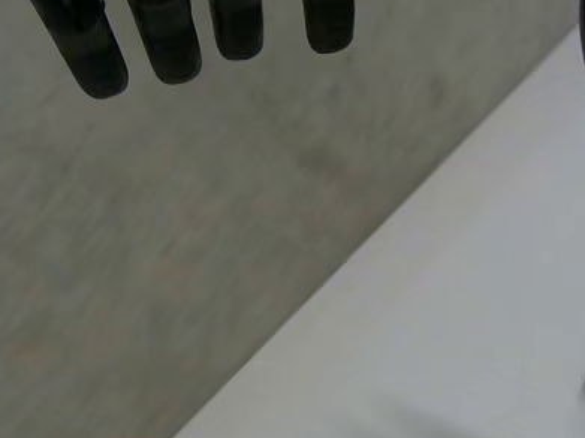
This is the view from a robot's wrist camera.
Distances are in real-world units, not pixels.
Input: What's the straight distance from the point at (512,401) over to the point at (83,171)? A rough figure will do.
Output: 43 cm
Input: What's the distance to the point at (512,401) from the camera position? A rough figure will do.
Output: 32 cm
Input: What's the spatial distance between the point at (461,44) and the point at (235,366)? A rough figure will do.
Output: 48 cm
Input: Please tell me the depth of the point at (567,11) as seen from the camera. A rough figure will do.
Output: 79 cm
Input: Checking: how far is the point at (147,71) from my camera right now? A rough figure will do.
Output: 60 cm
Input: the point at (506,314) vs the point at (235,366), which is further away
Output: the point at (235,366)
